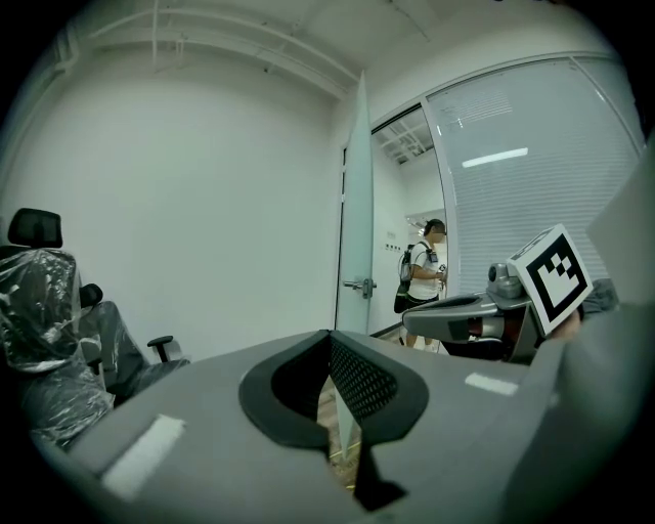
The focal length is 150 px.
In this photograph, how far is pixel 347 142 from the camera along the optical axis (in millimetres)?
1295

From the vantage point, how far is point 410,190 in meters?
2.425

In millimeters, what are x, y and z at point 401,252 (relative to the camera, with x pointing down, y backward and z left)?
(-120, -2413, -1221)

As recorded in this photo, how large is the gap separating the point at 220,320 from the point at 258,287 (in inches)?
15.02

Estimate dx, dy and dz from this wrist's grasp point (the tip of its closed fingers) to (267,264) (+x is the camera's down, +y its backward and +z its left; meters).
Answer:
(-0.013, -1.067, 0.487)

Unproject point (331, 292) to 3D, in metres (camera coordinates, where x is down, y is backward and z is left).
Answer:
(0.299, -1.385, -0.028)

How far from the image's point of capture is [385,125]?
994mm

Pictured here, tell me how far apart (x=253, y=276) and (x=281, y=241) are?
14.55 inches

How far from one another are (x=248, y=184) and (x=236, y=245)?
49.0cm

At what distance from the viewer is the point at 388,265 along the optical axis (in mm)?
2193

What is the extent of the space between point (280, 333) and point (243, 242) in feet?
2.678

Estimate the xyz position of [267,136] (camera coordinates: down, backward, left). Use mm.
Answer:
(-1128, -1141, 553)

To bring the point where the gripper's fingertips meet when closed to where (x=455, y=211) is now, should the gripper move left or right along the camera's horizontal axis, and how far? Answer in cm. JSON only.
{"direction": "right", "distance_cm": 62.9}

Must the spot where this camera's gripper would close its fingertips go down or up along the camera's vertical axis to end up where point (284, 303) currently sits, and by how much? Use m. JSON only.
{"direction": "down", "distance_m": 0.319}

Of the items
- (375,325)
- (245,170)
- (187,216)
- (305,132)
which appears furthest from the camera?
(375,325)

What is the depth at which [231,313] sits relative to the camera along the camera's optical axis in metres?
1.004

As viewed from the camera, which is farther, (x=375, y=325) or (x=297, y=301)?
(x=375, y=325)

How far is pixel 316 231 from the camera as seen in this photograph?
56.62 inches

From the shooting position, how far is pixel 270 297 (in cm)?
118.6

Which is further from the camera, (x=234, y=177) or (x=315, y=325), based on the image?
(x=315, y=325)

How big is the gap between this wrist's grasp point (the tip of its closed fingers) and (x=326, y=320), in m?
1.387

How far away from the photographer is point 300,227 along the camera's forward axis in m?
1.345

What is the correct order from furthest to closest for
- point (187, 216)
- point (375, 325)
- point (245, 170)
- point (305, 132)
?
1. point (375, 325)
2. point (305, 132)
3. point (245, 170)
4. point (187, 216)

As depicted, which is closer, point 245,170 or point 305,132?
point 245,170

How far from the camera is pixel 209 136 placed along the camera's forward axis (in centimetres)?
84.8

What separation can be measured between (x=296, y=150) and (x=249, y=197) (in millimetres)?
686

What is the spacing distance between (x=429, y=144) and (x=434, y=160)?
0.892ft
